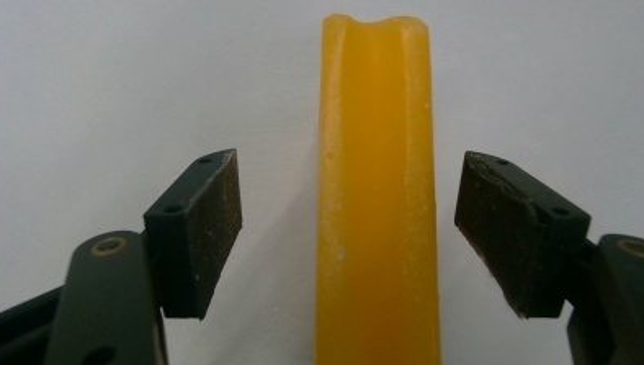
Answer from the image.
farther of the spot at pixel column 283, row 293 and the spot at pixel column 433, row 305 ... spot at pixel column 283, row 293
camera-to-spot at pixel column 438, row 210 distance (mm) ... 154
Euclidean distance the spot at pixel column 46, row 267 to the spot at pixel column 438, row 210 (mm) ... 167
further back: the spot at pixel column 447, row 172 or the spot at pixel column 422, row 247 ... spot at pixel column 447, row 172
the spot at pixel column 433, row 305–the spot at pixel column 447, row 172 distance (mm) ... 89
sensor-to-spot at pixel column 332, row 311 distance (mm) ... 80
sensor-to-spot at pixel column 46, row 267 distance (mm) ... 148
